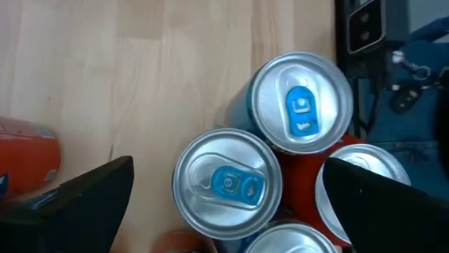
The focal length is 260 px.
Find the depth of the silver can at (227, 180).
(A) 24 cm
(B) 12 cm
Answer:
B
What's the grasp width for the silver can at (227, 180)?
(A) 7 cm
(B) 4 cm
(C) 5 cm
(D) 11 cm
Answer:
C
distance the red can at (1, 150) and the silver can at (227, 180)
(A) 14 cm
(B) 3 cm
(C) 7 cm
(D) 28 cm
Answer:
A
